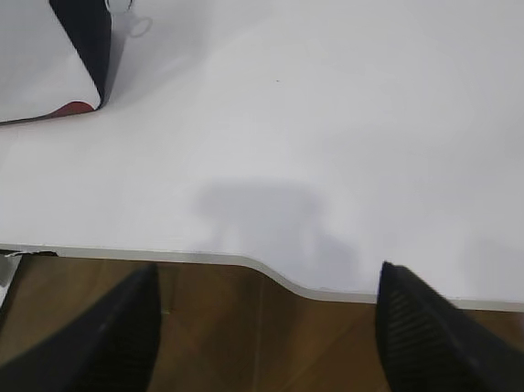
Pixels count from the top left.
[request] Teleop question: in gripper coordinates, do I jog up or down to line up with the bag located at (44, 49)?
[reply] Up.
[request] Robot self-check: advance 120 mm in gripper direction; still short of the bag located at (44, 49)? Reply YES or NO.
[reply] YES.
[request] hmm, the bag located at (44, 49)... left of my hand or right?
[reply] left
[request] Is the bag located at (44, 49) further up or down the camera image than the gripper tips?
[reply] Up.
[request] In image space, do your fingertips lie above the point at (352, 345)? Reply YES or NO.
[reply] YES.
